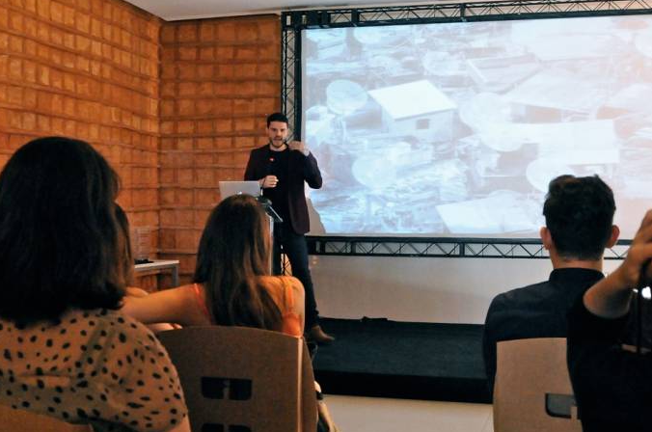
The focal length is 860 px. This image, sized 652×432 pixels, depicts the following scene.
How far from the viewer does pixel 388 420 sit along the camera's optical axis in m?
4.58

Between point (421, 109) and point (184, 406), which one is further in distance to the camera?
point (421, 109)

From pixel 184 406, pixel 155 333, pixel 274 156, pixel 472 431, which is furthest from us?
pixel 274 156

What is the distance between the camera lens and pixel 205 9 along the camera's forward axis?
738 centimetres

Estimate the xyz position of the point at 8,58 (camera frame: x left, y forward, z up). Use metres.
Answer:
(2.12, 5.66, 1.05)

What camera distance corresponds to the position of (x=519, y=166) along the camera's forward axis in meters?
6.99

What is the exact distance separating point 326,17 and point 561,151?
2252mm

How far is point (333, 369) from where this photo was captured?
523 cm

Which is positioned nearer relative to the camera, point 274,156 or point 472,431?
point 472,431

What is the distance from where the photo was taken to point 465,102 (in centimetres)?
710

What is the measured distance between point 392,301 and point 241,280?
204 inches

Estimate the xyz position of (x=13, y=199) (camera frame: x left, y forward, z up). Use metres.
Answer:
(0.49, 1.34, 0.03)

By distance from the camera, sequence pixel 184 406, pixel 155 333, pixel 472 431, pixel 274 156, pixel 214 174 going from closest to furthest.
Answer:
pixel 184 406, pixel 155 333, pixel 472 431, pixel 274 156, pixel 214 174

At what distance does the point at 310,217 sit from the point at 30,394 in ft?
20.2

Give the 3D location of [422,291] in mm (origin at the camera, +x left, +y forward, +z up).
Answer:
(-818, 7326, -641)

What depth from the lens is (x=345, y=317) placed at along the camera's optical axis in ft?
24.6

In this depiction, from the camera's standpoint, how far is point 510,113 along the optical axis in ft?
23.1

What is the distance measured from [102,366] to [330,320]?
20.2 feet

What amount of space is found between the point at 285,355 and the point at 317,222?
5543mm

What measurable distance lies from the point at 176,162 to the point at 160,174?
20 cm

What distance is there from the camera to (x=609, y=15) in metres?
6.92

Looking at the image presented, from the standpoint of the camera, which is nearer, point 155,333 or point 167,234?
point 155,333

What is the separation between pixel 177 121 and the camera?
305 inches
